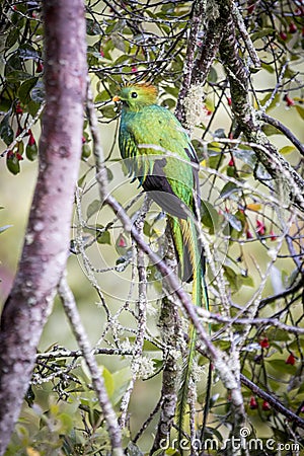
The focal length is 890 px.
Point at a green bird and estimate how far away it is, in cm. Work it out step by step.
Pixel: (167, 186)
Endpoints: (143, 83), (179, 439)
Span in pixels = √((179 − 143)² + (439 − 83)²) = 358 px
Physical span ≈ 69.3 cm
Distance from the camera = focal length × physical span / span in pixels = 890 × 69.3 / 358 = 172.3 cm
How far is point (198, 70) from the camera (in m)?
1.89
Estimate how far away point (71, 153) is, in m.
1.15
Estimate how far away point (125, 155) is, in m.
1.80
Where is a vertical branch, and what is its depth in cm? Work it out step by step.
Pixel: (140, 318)
Endpoints: (124, 426), (146, 197)
Span in pixels = √((146 − 124)² + (426 − 197)²) = 230 px
Physical span ≈ 42.3 cm
Distance from the camera = focal length × physical span / span in pixels = 890 × 42.3 / 230 = 163.7 cm
